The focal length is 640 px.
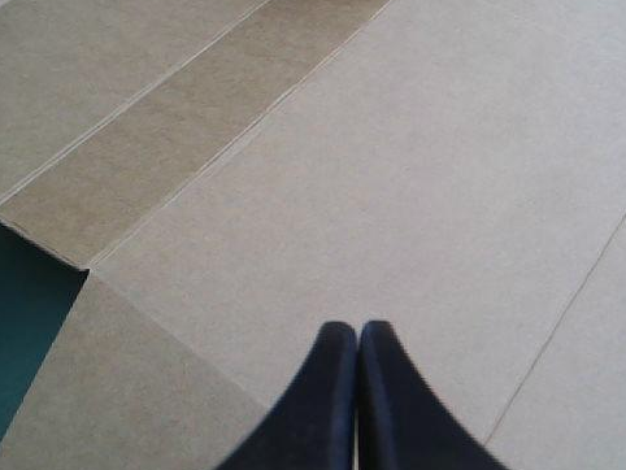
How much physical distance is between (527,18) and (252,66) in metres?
0.177

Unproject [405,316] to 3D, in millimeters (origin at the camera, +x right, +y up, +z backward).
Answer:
(41, -36, -283)

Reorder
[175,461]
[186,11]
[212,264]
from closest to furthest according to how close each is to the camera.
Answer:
[175,461]
[212,264]
[186,11]

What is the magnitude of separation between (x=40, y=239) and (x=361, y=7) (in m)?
0.244

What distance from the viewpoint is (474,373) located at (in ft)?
0.869

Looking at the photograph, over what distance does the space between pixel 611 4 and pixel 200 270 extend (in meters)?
0.305

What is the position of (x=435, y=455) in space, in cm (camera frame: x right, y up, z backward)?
(1.4, -2.6, -7.7)

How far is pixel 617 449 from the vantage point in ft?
0.793

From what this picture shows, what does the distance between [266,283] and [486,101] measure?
0.164 meters

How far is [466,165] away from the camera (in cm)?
33.0

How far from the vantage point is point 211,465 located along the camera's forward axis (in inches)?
10.11

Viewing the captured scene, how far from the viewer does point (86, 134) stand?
0.374 meters

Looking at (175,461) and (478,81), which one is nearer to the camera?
(175,461)

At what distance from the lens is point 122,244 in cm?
32.4

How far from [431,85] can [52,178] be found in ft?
0.714

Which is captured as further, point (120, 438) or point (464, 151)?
point (464, 151)

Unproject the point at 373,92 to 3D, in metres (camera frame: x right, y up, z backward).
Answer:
(0.035, 0.083, -0.370)

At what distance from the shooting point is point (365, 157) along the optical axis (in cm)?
34.0

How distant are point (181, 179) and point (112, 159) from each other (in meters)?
0.044

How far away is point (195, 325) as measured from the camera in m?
0.293

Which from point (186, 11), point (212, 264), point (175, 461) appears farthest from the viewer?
point (186, 11)

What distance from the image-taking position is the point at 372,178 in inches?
13.04
